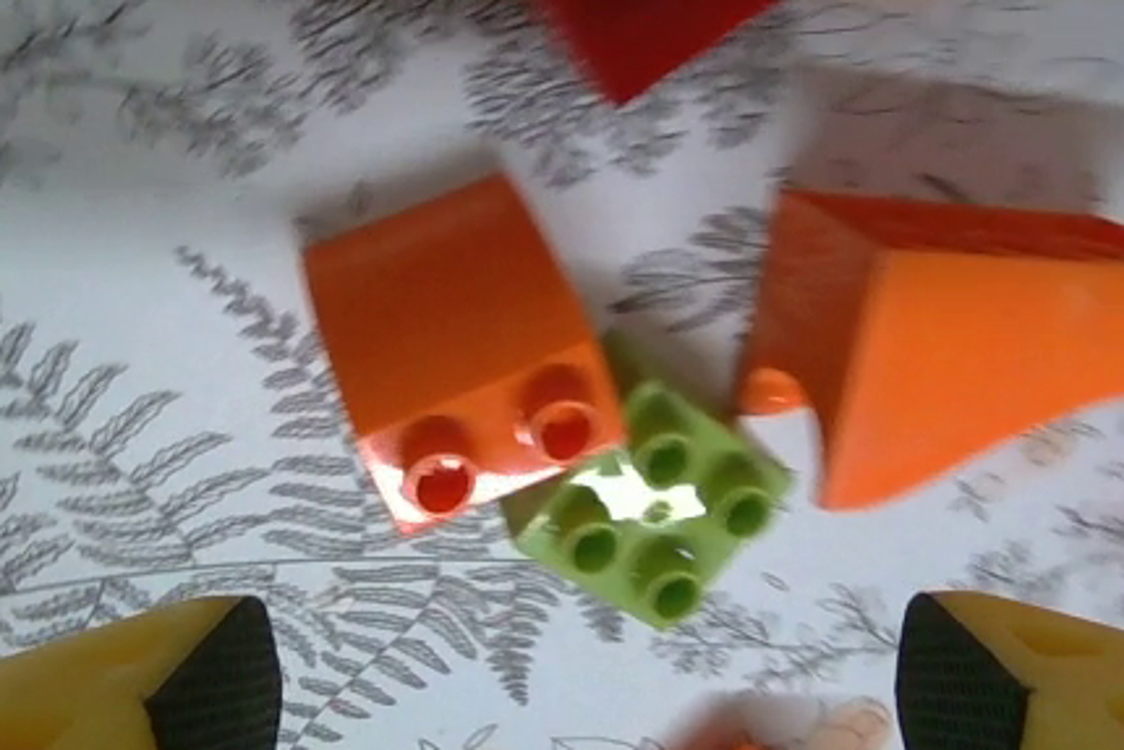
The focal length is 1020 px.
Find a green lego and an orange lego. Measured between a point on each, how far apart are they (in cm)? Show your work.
Green lego: pixel (644, 526), depth ≈ 14.7 cm
Orange lego: pixel (934, 330), depth ≈ 13.5 cm
Difference across the image ≈ 4.7 cm
Depth difference = 14.7 − 13.5 = 1.2 cm
Distance = √(difference across the image² + depth difference²) = √(4.7² + 1.2²) = 4.9 cm
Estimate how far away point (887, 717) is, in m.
0.201
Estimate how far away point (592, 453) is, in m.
0.127
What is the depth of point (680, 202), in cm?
15.4
